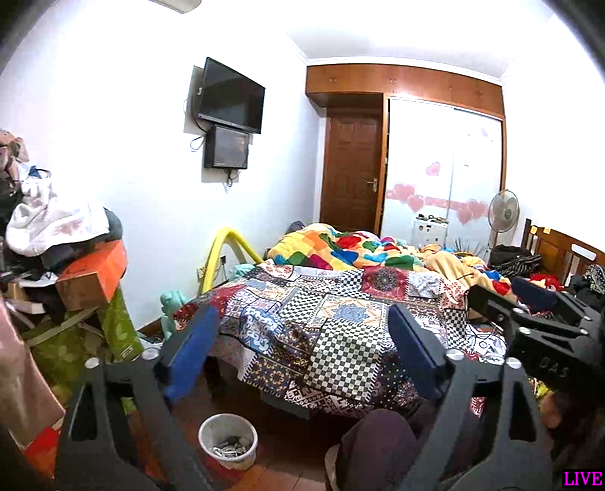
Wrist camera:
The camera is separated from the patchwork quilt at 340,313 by 0.78 metres.
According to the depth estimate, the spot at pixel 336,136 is 3.14 metres from the camera.
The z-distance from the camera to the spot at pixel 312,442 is 0.66 metres.
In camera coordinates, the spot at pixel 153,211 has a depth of 1.09 metres.
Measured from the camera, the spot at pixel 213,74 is 1.10 metres away.
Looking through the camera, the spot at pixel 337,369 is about 0.59 metres away.
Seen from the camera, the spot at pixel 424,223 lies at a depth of 2.09 metres.
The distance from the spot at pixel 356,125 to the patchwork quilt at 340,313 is 3.02 metres.
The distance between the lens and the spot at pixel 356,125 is 2.99 metres.
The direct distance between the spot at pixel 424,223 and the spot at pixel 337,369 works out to 1.95 metres.
